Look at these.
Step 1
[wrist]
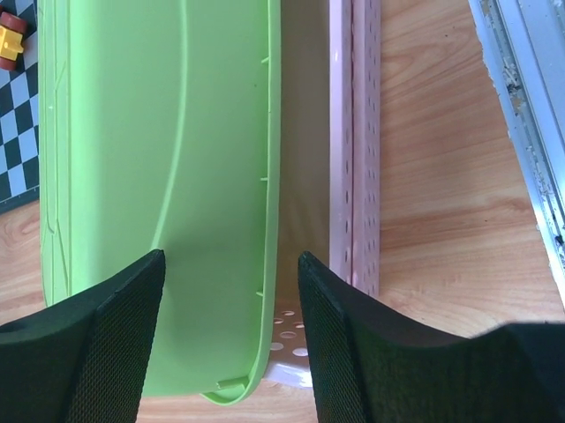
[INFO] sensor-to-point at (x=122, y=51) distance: 0.14 metres
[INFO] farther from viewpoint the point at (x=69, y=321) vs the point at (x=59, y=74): The point at (x=59, y=74)
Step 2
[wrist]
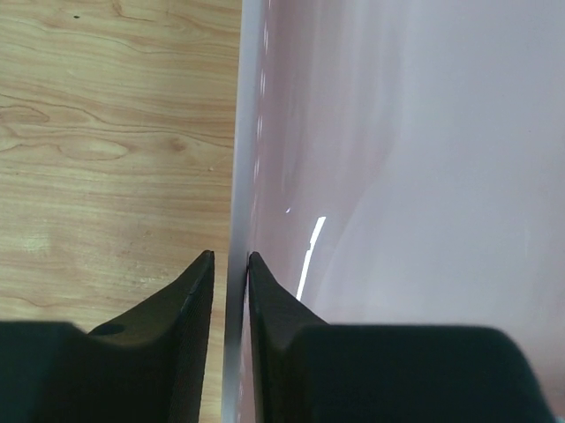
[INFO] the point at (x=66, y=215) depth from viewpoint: 0.23 metres
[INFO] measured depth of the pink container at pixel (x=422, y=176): 0.23 metres
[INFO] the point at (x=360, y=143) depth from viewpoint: 0.22 metres
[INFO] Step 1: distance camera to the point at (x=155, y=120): 0.14 metres
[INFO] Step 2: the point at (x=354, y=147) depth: 0.22 metres
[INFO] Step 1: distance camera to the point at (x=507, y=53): 0.25 metres
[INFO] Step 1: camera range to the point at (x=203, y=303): 0.16 metres
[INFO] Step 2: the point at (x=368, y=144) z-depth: 0.22 metres
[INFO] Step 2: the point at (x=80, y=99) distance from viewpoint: 0.22 metres
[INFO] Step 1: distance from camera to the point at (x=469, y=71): 0.25 metres
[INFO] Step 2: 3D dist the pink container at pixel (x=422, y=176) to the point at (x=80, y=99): 0.21 metres
